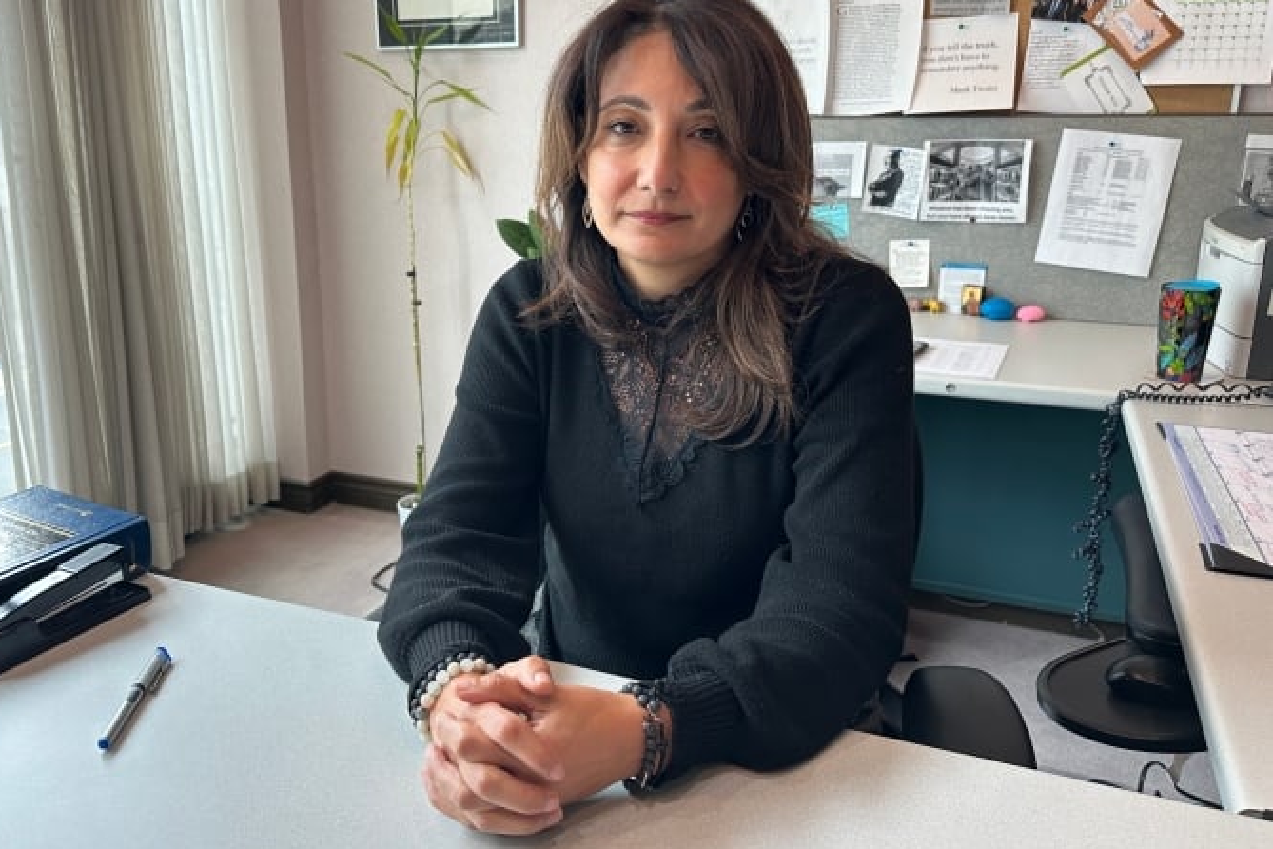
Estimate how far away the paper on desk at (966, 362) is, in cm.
196.9
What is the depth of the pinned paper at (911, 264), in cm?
241.6
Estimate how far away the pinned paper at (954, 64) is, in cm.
225.4
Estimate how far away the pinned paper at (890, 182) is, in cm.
238.5
